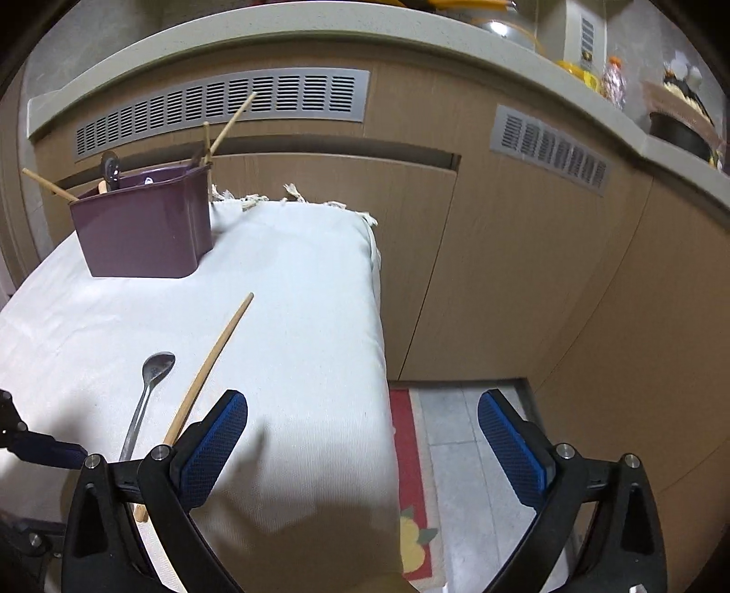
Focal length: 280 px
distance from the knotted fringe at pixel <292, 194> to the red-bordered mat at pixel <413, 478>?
64.3 cm.

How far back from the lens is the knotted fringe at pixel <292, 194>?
38.6 cm.

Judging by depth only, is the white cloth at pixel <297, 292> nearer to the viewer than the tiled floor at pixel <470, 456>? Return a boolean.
True

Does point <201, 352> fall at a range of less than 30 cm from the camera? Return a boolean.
True

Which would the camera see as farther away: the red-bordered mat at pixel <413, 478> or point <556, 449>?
The red-bordered mat at pixel <413, 478>.

